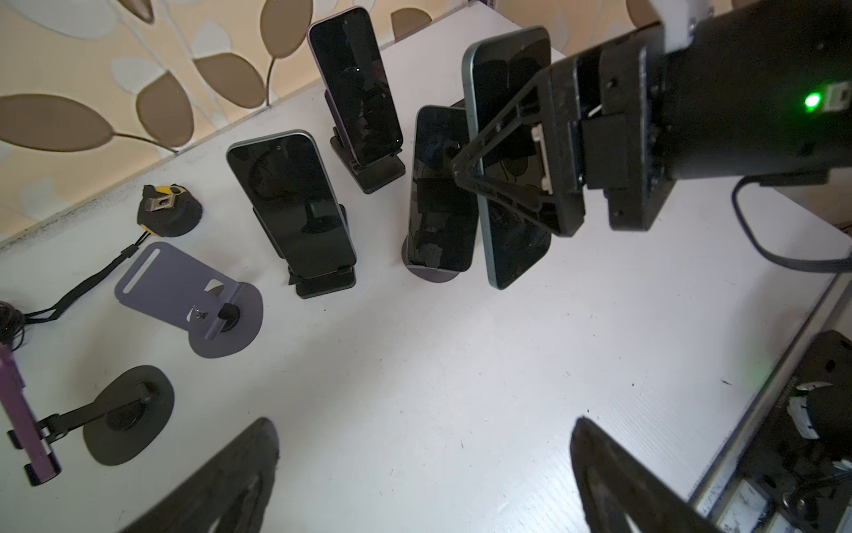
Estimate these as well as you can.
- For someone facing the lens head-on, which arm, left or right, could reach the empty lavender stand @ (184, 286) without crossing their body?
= right
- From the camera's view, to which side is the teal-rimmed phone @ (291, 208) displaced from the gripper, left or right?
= left
